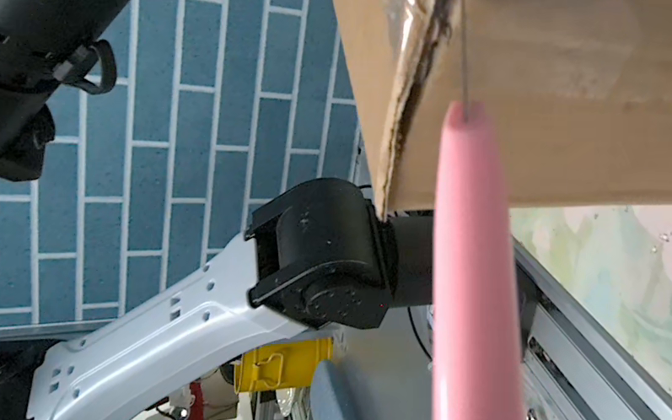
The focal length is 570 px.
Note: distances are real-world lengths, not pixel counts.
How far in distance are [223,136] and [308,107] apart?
0.099 m

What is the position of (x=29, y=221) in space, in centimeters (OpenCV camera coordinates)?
(-30.3, 0.4, 68.8)

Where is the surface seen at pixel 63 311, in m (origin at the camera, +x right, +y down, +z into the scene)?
(-0.287, 0.098, 0.740)

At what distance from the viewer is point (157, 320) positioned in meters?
0.407

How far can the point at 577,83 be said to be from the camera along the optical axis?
120mm

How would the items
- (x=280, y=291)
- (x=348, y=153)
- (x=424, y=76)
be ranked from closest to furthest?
(x=424, y=76), (x=280, y=291), (x=348, y=153)

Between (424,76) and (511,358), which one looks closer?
(511,358)

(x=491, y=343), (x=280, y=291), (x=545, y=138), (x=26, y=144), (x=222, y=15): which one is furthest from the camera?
(x=222, y=15)

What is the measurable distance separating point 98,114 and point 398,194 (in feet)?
1.901

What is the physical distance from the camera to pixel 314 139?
721 millimetres

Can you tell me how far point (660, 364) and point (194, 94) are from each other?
1.785 ft

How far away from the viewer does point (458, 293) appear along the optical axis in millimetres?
77

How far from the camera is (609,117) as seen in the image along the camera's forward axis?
0.433 ft

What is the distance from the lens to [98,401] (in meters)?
0.420

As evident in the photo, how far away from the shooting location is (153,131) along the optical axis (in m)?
0.675

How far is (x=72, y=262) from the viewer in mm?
718

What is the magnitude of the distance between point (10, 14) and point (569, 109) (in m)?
0.188

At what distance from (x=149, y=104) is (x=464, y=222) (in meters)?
0.627

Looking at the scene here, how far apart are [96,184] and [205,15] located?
0.670ft

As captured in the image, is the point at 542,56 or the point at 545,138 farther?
the point at 545,138

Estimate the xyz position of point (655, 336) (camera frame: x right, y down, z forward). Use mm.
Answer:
(155, 59, 259)

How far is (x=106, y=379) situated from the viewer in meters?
0.414

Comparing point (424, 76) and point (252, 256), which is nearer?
point (424, 76)
